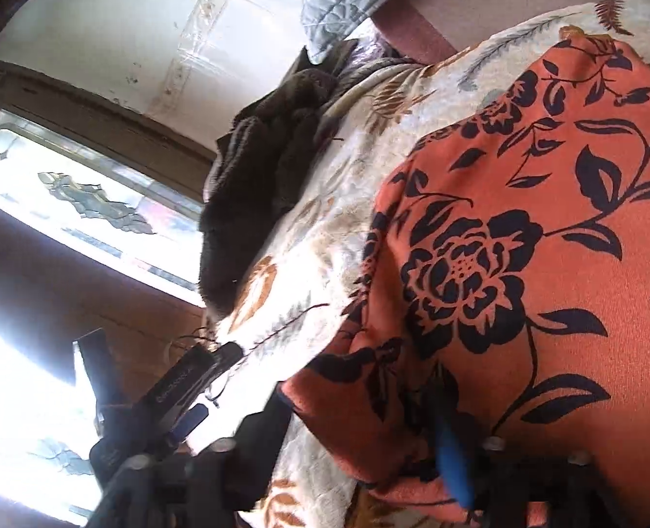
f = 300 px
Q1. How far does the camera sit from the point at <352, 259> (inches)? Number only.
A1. 11.2

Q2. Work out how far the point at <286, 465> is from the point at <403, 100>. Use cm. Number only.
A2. 50.6

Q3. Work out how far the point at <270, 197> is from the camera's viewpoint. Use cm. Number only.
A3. 55.2

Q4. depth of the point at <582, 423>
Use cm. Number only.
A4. 5.7

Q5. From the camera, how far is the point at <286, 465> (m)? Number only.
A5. 0.223

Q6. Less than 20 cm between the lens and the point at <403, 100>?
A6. no

